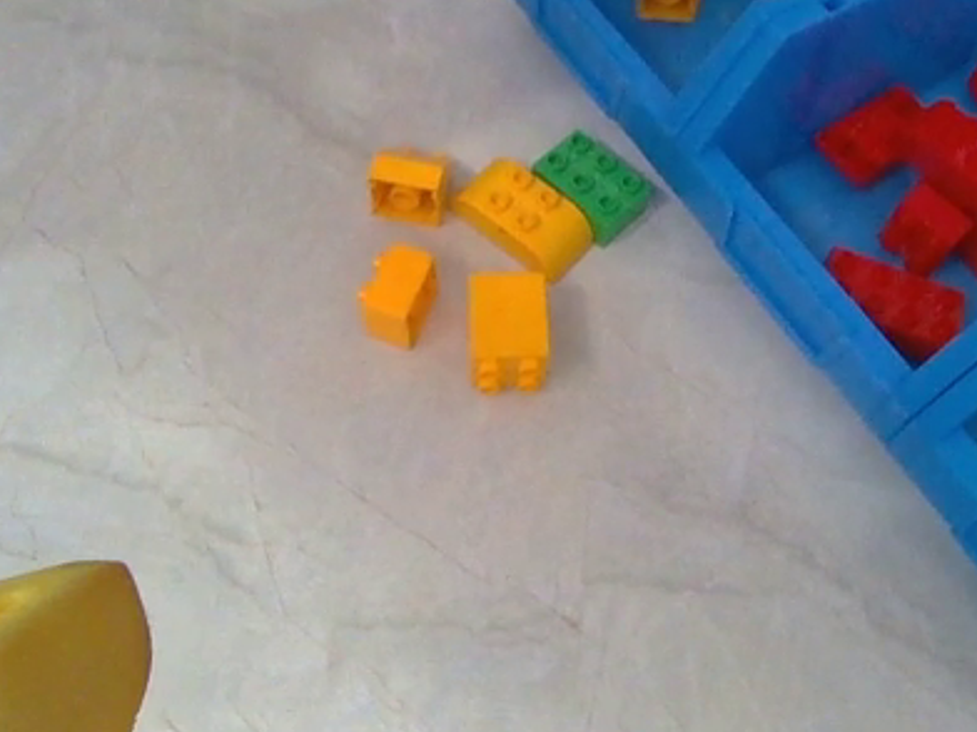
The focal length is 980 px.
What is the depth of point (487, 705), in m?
0.353
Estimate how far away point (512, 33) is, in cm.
52.3
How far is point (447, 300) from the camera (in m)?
0.436
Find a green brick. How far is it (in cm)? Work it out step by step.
Position in the image: (611, 192)
Edges: (563, 143), (631, 222)
Apparent span = sqrt((631 - 563)^2 + (222 - 143)^2) = 104 px
True span ≈ 5.1 cm
Depth = focal length * true span / apparent span = 980 * 5.1 / 104 = 48.1 cm
